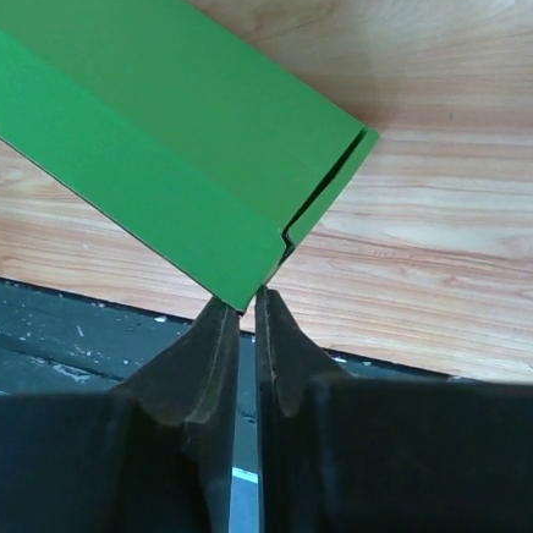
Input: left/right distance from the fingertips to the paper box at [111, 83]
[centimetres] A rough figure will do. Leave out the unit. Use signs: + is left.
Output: +3
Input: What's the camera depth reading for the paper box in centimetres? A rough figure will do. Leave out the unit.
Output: 14
